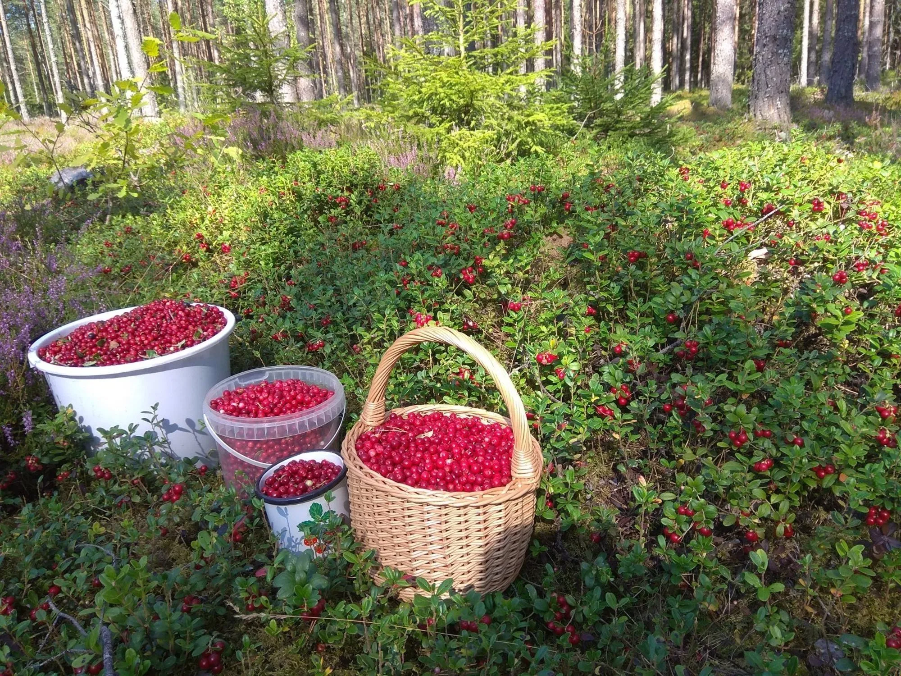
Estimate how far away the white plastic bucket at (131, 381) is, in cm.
106.2
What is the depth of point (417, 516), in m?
0.84
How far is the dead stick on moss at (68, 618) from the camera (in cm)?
74.7
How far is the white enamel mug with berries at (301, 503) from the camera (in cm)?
90.8
